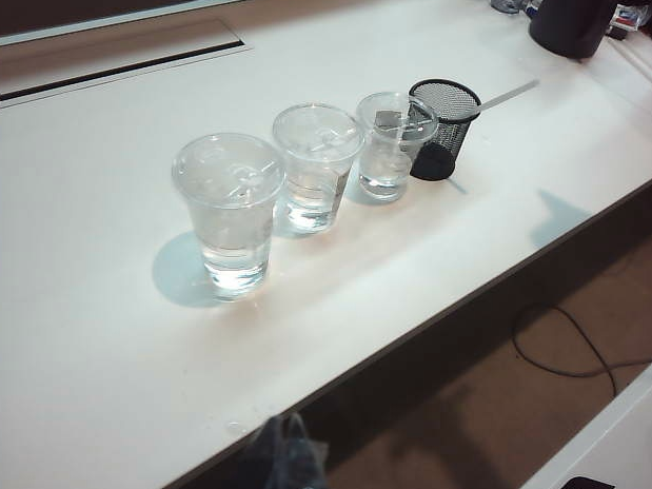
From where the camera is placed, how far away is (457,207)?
2.045 ft

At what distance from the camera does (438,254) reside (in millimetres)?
569

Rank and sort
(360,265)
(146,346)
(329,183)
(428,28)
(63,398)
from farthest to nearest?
(428,28) → (360,265) → (329,183) → (146,346) → (63,398)

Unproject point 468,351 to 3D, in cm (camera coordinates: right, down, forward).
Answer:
(37.6, 28.3, 126.2)

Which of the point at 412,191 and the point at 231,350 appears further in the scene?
the point at 412,191

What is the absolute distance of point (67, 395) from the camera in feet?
1.385

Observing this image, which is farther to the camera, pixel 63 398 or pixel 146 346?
pixel 146 346

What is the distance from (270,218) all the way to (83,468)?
25.2 centimetres

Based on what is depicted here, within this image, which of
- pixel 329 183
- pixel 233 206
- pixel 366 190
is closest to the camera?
pixel 233 206

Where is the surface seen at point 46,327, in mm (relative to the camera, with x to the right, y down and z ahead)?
(-265, 79, 460)

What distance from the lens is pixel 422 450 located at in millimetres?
1087

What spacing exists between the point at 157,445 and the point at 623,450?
40.8cm

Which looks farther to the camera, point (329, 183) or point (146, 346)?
point (329, 183)

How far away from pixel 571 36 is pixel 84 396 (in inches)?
37.14

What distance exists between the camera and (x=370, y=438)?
3.580 ft

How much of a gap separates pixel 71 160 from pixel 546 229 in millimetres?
606

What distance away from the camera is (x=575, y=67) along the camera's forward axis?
889 millimetres

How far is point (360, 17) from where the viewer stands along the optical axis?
926 mm

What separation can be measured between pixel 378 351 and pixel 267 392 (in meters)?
0.117

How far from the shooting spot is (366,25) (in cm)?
91.0

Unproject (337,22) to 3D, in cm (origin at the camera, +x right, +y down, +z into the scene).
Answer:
(2.2, -41.8, 90.4)

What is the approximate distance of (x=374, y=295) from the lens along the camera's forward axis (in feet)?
1.712

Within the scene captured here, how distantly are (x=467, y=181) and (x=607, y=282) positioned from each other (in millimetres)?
1068
